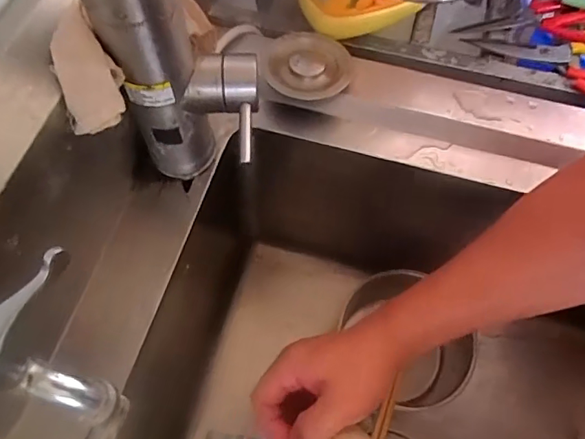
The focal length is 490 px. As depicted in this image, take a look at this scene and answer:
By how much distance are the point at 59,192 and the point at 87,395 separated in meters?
0.13

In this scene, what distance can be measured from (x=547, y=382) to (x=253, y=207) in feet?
1.49

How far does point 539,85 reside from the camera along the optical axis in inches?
19.43

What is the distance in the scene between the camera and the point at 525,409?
654mm

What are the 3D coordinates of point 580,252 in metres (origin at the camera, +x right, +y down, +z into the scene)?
(0.188, 0.021, 0.319)

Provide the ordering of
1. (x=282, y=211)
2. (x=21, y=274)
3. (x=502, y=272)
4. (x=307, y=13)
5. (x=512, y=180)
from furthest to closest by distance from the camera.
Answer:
(x=282, y=211), (x=307, y=13), (x=512, y=180), (x=502, y=272), (x=21, y=274)

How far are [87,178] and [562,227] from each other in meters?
0.32

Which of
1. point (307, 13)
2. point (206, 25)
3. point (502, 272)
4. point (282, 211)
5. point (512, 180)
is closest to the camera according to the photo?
point (502, 272)

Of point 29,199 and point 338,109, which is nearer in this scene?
point 29,199

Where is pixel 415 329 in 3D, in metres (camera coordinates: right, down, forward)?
(0.089, 0.080, 0.353)

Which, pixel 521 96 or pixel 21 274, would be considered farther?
pixel 521 96

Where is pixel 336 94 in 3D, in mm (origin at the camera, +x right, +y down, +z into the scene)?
(41, -117, 456)

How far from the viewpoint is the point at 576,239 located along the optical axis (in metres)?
0.32

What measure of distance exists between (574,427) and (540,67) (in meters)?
0.46

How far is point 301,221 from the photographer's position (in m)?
0.65

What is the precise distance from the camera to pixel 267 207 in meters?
0.64

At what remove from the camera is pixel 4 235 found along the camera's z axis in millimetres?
276

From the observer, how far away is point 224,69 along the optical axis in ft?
1.12

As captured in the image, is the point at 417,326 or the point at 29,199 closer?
the point at 29,199

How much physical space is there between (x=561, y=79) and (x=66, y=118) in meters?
0.46

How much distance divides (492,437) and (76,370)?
0.56 metres

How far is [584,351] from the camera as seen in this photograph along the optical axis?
0.65 m

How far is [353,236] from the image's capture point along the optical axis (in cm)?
65.4
